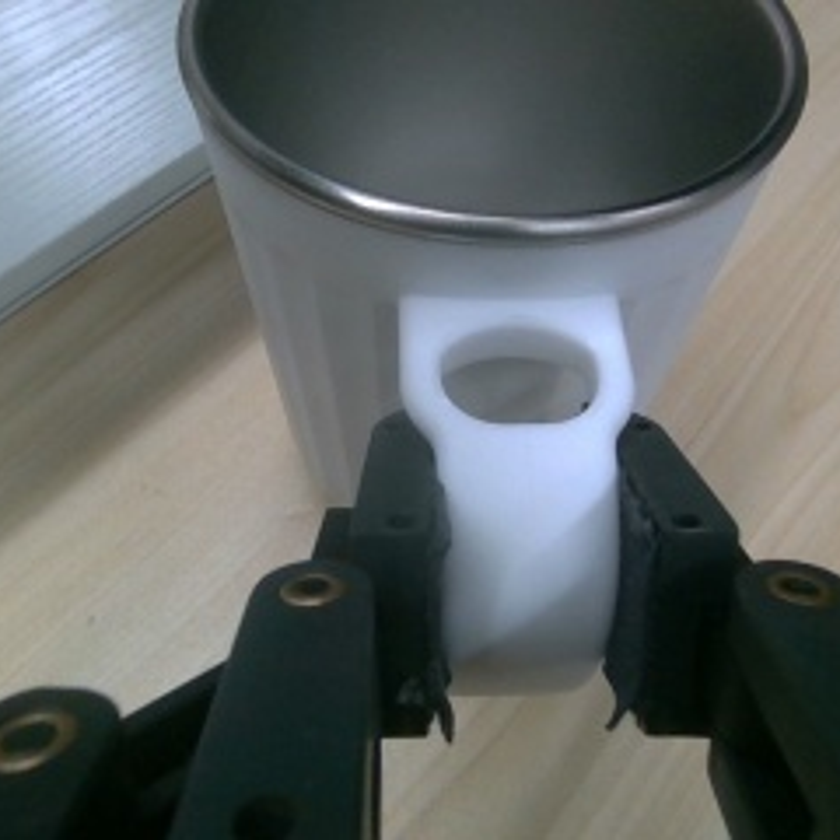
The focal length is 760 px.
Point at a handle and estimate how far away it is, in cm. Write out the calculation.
Position in the image: (533, 519)
Endpoints: (514, 304), (522, 692)
Size in pixels = sqrt((522 - 514)^2 + (692 - 304)^2) = 388 px
True size: about 4.5 cm
Depth = focal length * true size / size in pixels = 760 * 4.5 / 388 = 8.8 cm
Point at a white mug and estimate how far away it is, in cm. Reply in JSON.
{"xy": [418, 285], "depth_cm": 9.2}
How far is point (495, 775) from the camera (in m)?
0.153
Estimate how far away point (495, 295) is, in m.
0.093
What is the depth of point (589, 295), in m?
0.094
